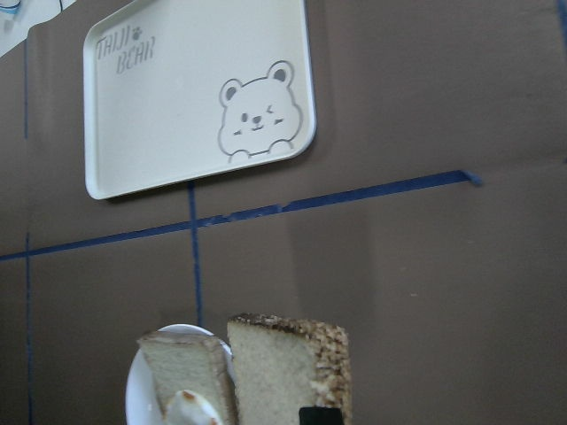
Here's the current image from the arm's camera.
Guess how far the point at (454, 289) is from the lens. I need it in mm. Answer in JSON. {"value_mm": 333}
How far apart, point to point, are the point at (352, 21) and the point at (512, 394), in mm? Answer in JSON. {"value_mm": 353}
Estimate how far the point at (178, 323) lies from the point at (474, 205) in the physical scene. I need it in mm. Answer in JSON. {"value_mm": 351}
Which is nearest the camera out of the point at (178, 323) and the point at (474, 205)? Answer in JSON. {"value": "point at (474, 205)"}
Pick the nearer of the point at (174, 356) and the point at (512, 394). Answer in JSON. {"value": "point at (512, 394)"}
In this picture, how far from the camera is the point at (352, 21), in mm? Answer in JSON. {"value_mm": 401}
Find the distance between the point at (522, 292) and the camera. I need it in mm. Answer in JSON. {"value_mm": 308}
